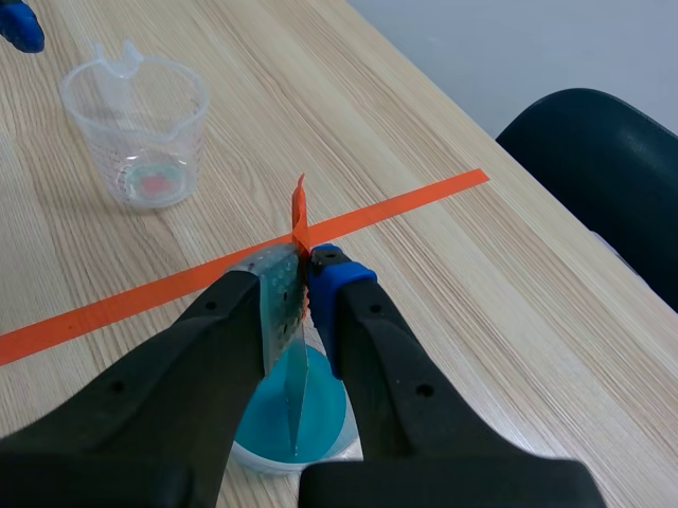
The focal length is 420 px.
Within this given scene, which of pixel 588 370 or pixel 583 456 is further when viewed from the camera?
pixel 588 370

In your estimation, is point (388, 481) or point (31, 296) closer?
point (388, 481)

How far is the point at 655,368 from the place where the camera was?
0.369 m

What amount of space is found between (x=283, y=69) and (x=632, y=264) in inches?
19.24

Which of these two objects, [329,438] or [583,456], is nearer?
[329,438]

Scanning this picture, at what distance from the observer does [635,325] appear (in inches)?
15.53

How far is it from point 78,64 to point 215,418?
1.543 ft

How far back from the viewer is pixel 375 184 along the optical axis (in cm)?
41.8

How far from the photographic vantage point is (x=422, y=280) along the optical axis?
0.361 meters

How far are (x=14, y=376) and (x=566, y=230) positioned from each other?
1.627 feet

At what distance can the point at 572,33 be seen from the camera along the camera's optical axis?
867 mm

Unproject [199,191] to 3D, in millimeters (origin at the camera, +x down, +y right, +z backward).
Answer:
(-53, -127, -360)

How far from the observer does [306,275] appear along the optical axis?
0.413ft

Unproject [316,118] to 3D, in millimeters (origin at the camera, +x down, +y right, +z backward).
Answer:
(-148, -32, -458)

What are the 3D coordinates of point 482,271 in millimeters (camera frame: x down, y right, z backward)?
(18, 127, -386)

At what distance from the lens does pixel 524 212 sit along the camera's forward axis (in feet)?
1.479

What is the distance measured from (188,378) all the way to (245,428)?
197mm

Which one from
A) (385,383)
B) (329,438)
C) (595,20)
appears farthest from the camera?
(595,20)

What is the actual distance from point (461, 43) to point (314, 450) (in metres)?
0.906

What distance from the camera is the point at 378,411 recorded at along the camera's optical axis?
0.073 m

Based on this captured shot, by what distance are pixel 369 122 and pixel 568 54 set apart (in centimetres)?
69.1

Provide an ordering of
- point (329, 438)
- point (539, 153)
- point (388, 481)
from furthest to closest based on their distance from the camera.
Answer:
point (539, 153)
point (329, 438)
point (388, 481)

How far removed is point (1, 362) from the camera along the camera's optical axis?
246 mm
